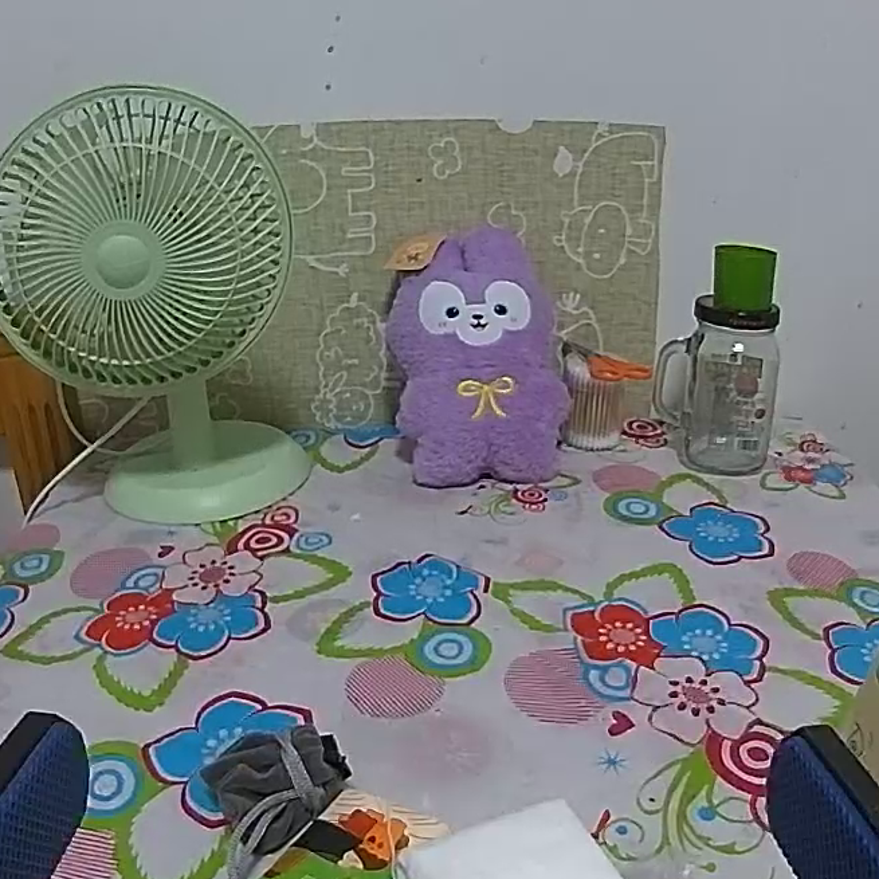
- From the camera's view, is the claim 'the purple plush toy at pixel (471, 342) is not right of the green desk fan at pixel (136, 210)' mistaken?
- Yes.
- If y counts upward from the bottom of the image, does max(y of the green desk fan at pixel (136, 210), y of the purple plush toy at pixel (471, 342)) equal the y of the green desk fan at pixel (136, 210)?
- Yes.
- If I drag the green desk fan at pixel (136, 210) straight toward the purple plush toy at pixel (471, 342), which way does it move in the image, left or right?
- Right.
